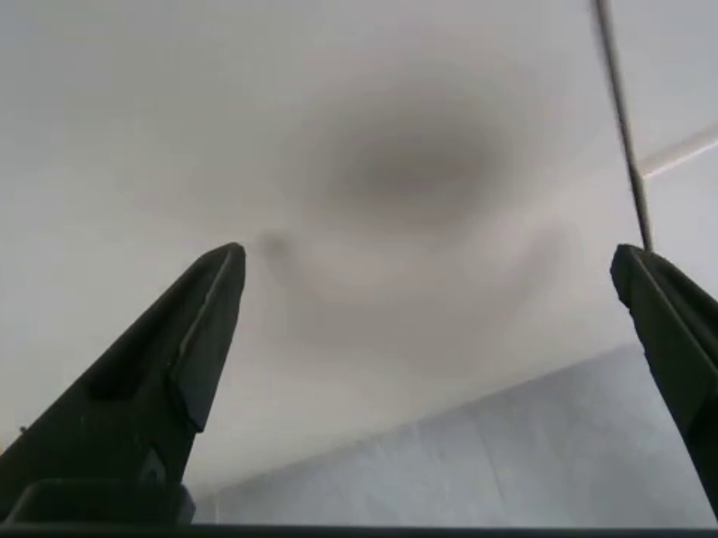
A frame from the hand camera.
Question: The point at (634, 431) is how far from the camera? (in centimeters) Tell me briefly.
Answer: 56.6 centimetres, roughly.

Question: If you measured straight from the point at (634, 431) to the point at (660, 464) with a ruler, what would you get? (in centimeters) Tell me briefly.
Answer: Looks like 4.3 centimetres.

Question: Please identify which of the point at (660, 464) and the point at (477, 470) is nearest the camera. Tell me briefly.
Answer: The point at (660, 464), by the look of it.

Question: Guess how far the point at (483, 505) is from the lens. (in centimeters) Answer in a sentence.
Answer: It's roughly 65.2 centimetres from the lens.

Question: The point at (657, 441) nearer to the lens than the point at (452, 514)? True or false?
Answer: true

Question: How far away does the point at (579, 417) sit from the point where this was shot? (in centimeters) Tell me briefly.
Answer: Depth: 60.6 centimetres.

